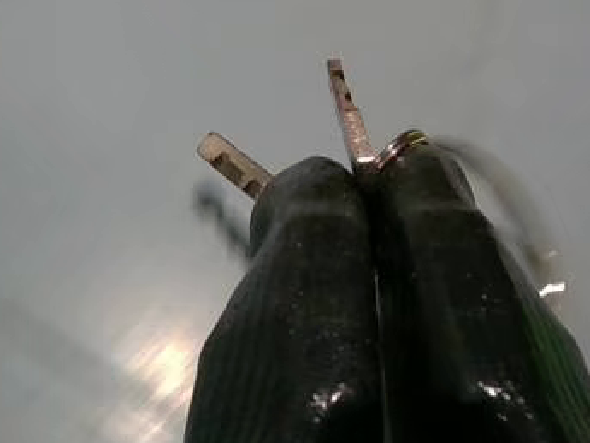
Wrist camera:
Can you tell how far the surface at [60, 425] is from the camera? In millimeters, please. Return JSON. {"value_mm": 95}
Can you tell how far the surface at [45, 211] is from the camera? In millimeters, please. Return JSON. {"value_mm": 114}
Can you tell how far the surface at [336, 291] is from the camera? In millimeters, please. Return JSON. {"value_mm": 66}
